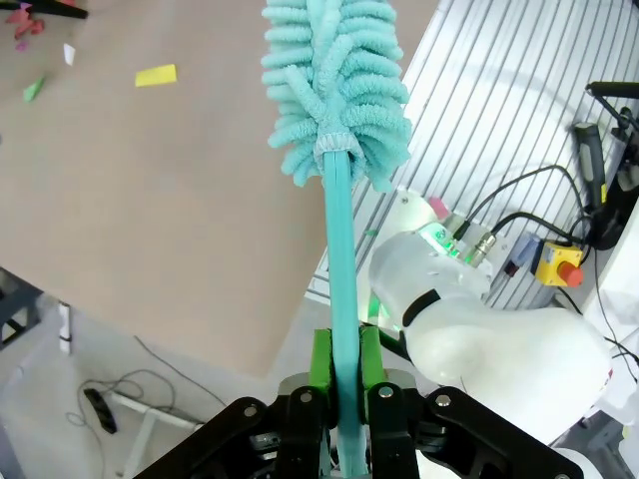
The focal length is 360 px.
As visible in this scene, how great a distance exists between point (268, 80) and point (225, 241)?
31.9cm

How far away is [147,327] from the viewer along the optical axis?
47.0 centimetres

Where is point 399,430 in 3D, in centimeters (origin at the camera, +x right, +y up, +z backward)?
(2.0, -4.7, -8.3)

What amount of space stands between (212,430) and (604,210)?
753 millimetres

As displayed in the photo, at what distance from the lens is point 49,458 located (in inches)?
75.57

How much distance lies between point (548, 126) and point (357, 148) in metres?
0.579

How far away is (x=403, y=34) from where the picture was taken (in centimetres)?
35.1

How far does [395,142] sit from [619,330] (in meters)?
0.743

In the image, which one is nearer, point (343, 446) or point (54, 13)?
point (343, 446)

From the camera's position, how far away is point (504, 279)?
0.624m

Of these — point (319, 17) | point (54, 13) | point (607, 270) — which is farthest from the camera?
point (607, 270)

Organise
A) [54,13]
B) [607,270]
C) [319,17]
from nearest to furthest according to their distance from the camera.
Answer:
[319,17] < [54,13] < [607,270]

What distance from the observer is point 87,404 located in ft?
5.427

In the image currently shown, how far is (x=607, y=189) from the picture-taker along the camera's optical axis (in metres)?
0.564

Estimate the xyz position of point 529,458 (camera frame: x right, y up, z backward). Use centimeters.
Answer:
(5.1, -5.3, -6.9)

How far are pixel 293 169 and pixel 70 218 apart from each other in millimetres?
421

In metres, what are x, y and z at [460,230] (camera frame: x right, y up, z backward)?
(0.211, 0.024, -0.532)

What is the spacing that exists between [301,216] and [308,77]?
0.299 m

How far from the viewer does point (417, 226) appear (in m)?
0.567

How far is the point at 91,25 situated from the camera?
12.51 inches

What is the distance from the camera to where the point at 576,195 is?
570 mm

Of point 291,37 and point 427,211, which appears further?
point 427,211

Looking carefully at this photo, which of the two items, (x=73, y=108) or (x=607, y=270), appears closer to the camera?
(x=73, y=108)
